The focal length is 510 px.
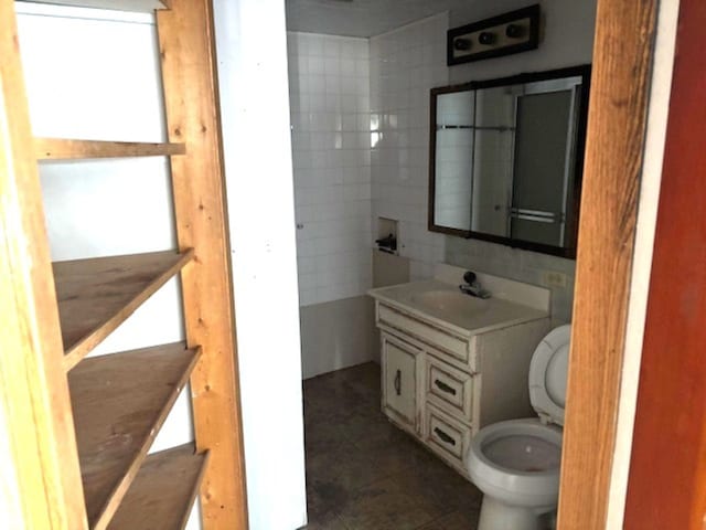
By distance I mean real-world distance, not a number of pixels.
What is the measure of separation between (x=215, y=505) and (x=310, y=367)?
2116 millimetres

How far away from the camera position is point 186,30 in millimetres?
1261

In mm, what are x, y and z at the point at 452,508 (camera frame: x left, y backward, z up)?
(-451, -2283, -1098)

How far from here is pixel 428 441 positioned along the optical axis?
269cm

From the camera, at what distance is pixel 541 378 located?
2.12 m

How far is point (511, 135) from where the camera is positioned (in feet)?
8.20

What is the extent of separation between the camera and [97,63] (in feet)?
4.14

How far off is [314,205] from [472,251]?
1.15 m

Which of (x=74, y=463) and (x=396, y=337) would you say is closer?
(x=74, y=463)

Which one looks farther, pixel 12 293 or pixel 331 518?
pixel 331 518

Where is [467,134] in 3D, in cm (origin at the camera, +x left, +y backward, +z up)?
(-63, -279, 72)

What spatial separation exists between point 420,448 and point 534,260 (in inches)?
46.3

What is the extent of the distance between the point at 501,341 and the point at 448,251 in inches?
31.5

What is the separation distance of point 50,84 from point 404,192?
2346 mm

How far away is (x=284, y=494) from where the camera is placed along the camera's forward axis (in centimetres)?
211

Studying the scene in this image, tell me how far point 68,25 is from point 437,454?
2.39 m

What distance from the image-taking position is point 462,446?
2.46 m

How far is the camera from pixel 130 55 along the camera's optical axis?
1.30 metres

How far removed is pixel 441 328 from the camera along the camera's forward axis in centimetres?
242

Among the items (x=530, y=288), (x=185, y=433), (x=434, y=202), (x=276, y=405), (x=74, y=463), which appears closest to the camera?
(x=74, y=463)

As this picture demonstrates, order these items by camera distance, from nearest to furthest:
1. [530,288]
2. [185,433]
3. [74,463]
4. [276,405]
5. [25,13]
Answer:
[74,463] < [25,13] < [185,433] < [276,405] < [530,288]

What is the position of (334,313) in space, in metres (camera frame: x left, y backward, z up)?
(0.13, -3.62, -0.34)

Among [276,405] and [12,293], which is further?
[276,405]
